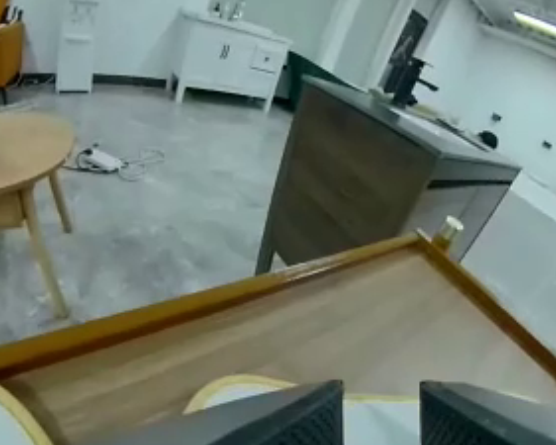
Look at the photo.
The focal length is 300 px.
**Question:** Which one is more distant from the lens: the surface at (x=452, y=214) or the surface at (x=125, y=220)?
**Answer:** The surface at (x=125, y=220) sits farther back.

**Question:** What distance separates the surface at (x=505, y=242) from the camera, in feet?
**Answer:** I'd estimate 4.9 feet.

**Question:** Taking the surface at (x=458, y=232) as the reference, how far behind it is the surface at (x=175, y=267) in depth, in feet?
**Answer:** Close to 2.8 feet.

**Question:** how far is it the surface at (x=458, y=232) to the surface at (x=505, y=242)
[feet]
**Answer:** I'd say 5.5 feet.

